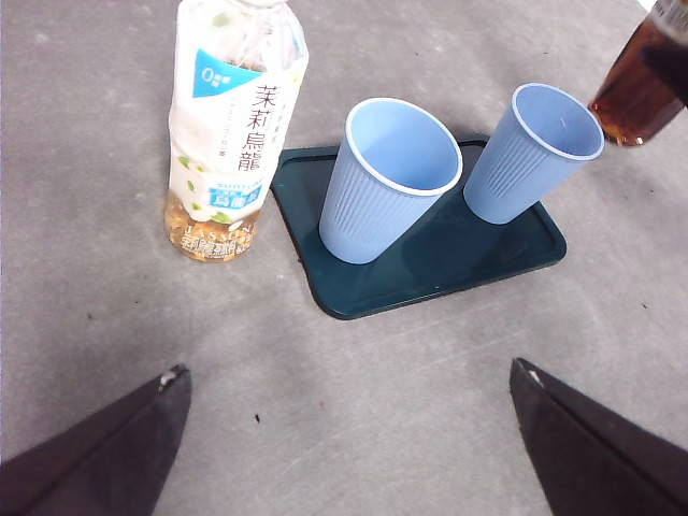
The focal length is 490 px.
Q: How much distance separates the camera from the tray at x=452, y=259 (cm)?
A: 42.2cm.
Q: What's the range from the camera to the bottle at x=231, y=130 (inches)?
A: 9.7in.
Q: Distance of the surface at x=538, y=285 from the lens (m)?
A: 0.444m.
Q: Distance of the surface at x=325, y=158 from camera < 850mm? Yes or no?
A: Yes.
